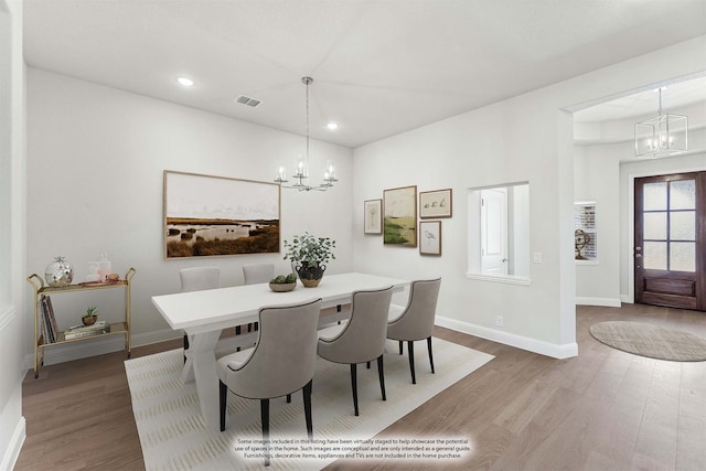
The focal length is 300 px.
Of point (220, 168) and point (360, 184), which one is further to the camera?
point (360, 184)

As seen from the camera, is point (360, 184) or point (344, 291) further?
point (360, 184)

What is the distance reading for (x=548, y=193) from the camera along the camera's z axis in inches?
127

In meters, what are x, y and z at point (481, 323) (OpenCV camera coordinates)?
(1.64, 1.13, 3.83)

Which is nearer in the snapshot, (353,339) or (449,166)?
(353,339)

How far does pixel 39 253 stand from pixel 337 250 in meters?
3.75

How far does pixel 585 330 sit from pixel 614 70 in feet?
10.3

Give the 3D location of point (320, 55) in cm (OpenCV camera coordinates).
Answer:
(-29, -160, 267)

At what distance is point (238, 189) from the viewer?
4.21m

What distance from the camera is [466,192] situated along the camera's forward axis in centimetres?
395

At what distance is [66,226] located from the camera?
307 centimetres

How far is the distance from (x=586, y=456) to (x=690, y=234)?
5.36 meters

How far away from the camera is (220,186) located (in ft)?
13.3

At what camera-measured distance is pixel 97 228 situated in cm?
323

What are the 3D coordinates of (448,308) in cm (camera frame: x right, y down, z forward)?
(133, 102, 419)

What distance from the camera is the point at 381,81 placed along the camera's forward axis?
3145 millimetres

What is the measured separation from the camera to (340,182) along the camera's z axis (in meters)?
5.48

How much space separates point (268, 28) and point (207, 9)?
0.42 m

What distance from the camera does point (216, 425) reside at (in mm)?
2053

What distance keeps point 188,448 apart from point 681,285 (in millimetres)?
7225

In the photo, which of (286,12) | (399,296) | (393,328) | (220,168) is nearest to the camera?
(286,12)

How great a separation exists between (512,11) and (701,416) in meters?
3.17

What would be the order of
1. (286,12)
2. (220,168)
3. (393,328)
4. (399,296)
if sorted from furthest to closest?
(399,296), (220,168), (393,328), (286,12)
